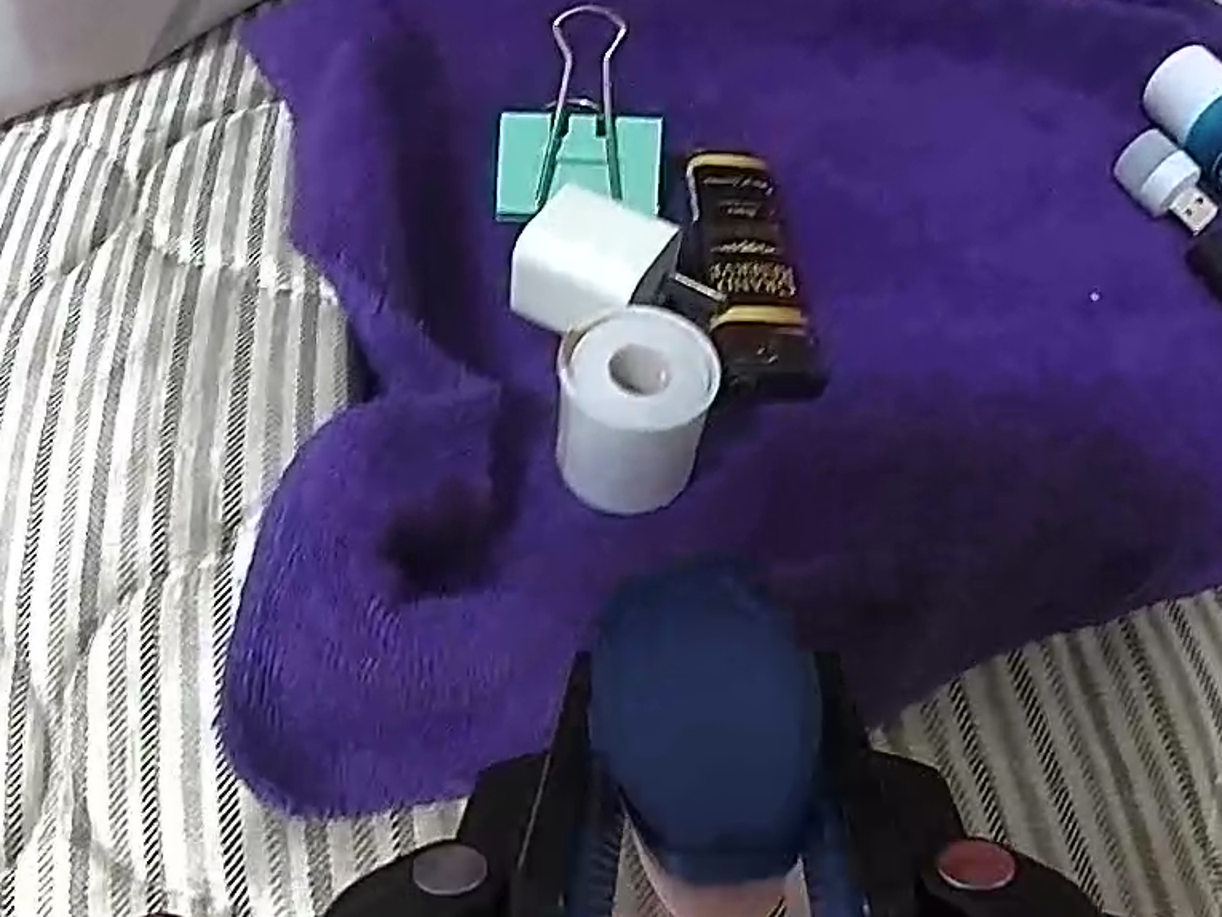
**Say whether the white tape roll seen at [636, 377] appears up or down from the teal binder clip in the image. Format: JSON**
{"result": "down"}

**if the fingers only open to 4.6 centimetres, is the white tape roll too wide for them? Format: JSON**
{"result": false}

